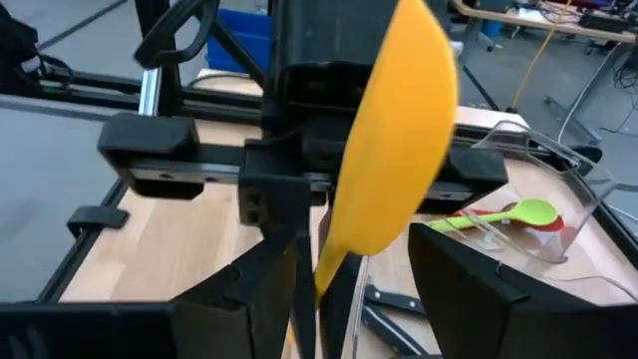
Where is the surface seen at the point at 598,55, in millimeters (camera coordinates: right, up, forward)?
(3724, 1693, 4290)

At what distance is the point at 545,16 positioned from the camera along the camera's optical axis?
1979mm

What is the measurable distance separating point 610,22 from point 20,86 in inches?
112.81

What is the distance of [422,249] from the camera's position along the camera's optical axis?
9.3 cm

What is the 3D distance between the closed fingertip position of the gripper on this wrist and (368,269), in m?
0.309

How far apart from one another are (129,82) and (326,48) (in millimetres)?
573

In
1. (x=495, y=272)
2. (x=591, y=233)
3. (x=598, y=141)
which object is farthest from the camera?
(x=598, y=141)

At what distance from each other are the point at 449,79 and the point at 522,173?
2.091ft

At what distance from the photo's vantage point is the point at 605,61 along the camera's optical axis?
98.75 inches

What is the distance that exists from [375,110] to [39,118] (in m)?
2.339

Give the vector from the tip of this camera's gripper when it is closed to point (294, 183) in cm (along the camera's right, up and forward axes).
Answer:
(-2.2, 1.8, 2.8)

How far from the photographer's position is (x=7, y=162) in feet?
4.976

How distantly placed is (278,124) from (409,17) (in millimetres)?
100

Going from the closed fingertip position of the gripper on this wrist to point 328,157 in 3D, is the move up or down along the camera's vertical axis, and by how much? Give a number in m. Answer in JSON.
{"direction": "up", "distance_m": 0.029}

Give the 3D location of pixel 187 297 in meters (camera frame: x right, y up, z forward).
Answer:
(-0.025, -0.022, 0.060)

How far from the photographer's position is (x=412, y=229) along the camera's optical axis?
10.5 cm

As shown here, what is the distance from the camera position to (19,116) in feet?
5.776

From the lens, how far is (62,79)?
542 mm

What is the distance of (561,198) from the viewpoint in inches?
22.05

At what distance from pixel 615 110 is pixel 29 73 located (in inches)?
154.05

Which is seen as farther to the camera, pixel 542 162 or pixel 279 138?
pixel 542 162

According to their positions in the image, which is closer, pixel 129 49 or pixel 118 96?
pixel 118 96

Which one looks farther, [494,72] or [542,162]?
[494,72]

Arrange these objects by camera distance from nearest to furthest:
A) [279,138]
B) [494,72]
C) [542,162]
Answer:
1. [279,138]
2. [542,162]
3. [494,72]

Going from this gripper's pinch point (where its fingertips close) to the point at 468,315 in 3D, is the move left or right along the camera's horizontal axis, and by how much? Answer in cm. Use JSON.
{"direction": "right", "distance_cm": 2.2}

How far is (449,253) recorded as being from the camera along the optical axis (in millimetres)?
80

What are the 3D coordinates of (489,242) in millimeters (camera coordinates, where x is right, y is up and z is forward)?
(242, -87, 460)
